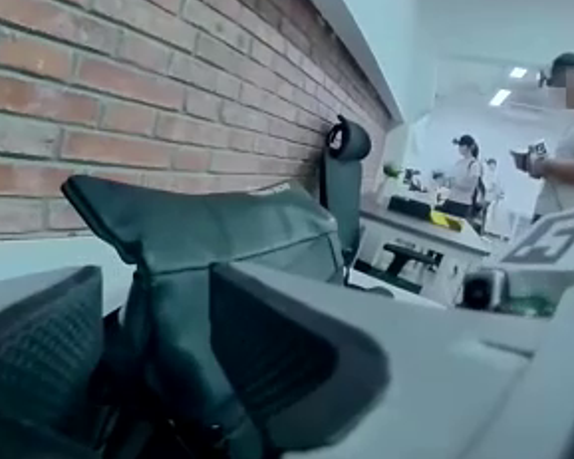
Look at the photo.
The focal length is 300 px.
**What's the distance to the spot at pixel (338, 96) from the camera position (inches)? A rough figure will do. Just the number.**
52

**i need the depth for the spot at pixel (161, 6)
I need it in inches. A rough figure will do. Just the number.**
15

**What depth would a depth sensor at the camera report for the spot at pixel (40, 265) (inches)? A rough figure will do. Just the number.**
14

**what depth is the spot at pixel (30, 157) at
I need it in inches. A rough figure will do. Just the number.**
12

